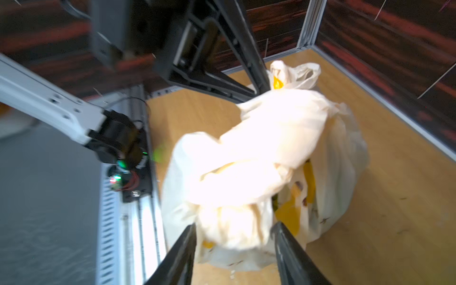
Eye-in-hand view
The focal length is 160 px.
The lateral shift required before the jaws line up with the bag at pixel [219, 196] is 1.2 centimeters to the left.
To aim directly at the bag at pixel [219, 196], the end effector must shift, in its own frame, up.
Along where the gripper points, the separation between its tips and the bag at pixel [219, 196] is 0.6 centimeters.
